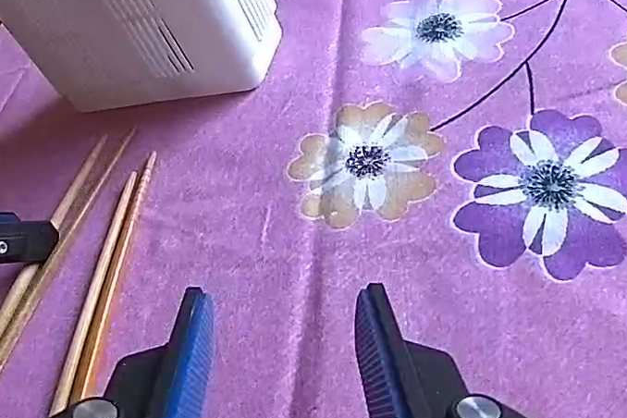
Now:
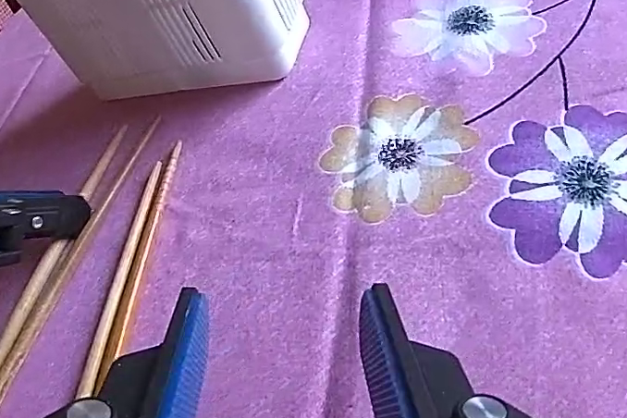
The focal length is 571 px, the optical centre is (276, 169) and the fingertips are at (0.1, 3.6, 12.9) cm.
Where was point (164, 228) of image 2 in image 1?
[138, 237]
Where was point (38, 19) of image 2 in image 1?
[17, 34]
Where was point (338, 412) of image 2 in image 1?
[304, 414]
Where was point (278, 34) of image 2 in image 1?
[249, 46]
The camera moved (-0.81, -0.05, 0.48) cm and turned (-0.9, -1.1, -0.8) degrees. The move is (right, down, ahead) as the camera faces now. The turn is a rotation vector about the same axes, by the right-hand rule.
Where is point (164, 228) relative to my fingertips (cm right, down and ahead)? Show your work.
In image 1: (138, 237)
Lens distortion: too large to triangulate
Estimated depth: about 24.1 cm
Right of the camera = (x - centre x) * depth / focal length = (164 - 276) * 24.1 / 571 = -4.7 cm
Down from the camera = (y - centre y) * depth / focal length = (228 - 169) * 24.1 / 571 = 2.5 cm
Offset = (right, down, depth) - fingertips = (-4.7, 2.5, 24.1) - (0.1, 3.6, 12.9) = (-4.8, -1.1, 11.2) cm
If I closed now, would that point be between the fingertips? no
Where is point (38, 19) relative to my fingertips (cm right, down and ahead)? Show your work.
In image 1: (17, 34)
Lens distortion: too large to triangulate
Estimated depth: about 28.4 cm
Right of the camera: about -13.0 cm
Down from the camera: about -8.1 cm
Offset = (right, down, depth) - fingertips = (-13.0, -8.1, 28.4) - (0.1, 3.6, 12.9) = (-13.1, -11.7, 15.5) cm
If I closed now, would that point be between the fingertips? no
